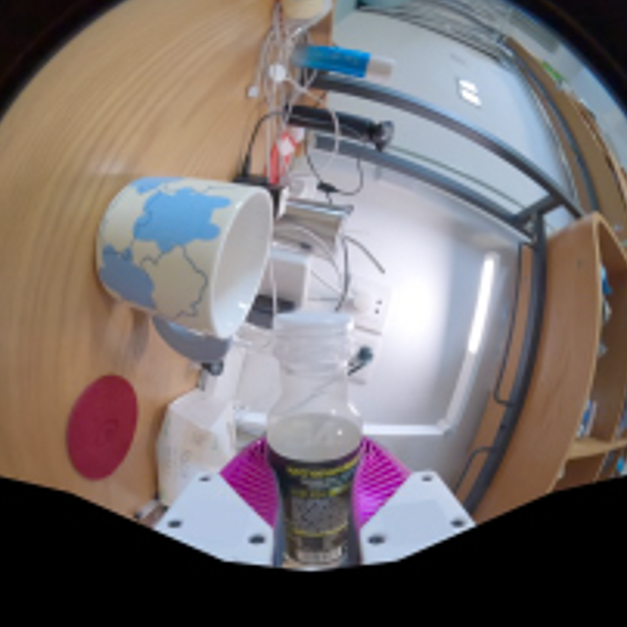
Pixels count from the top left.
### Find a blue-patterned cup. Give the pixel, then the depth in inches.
181,259, 3.9 in

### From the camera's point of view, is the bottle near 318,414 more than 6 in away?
No.

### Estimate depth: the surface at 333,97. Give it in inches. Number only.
17.0

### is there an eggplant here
No.

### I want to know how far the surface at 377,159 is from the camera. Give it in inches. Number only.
18.0

